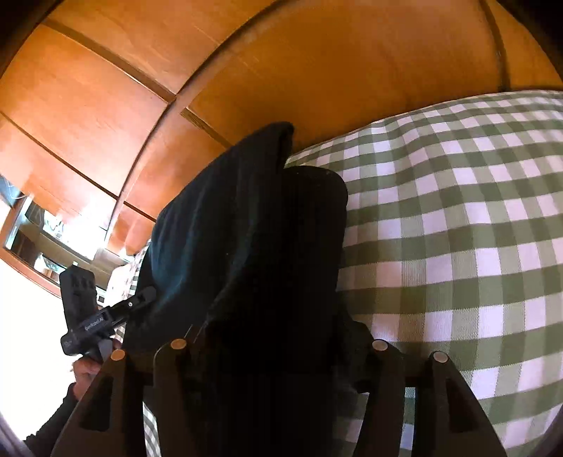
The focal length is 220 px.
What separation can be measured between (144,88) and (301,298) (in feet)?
1.038

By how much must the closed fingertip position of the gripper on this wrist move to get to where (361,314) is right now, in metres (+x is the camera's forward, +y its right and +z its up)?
(-0.012, 0.046, -0.004)

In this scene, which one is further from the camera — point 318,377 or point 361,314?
point 361,314

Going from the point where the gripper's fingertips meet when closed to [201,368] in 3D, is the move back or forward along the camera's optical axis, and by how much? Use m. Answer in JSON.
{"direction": "back", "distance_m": 0.055}

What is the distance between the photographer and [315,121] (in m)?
0.230

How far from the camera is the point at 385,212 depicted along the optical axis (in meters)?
0.135

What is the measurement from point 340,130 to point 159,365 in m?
0.278

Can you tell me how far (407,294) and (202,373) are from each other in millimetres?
109

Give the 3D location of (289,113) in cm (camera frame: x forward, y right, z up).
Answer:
(22.7, 1.1, 15.7)

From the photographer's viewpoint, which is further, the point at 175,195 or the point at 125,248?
the point at 125,248

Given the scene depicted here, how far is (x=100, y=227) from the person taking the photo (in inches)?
24.87

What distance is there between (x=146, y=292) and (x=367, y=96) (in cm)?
33.9

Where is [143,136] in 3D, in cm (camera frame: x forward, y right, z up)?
(27.1, -22.4, 17.7)

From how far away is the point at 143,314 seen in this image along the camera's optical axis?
0.706ft

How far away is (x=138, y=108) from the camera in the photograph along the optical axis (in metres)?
0.220

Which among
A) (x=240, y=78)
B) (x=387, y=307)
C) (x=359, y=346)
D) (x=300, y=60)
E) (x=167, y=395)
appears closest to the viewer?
(x=167, y=395)

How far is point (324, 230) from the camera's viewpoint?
12.9 cm

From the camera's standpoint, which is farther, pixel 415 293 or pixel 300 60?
pixel 300 60

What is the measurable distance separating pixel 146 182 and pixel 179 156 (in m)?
0.134

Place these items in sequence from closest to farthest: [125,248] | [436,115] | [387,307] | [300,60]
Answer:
[387,307], [436,115], [300,60], [125,248]

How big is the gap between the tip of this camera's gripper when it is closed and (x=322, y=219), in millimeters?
58

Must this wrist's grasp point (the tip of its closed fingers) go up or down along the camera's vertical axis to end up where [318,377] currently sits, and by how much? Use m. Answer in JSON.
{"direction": "down", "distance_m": 0.031}

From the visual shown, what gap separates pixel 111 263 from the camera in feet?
9.500

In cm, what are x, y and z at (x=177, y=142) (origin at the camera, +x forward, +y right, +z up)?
(28.4, -16.0, 15.9)

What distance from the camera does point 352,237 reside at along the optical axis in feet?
0.473

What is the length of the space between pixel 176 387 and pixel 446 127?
0.232 meters

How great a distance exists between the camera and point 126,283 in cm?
61.9
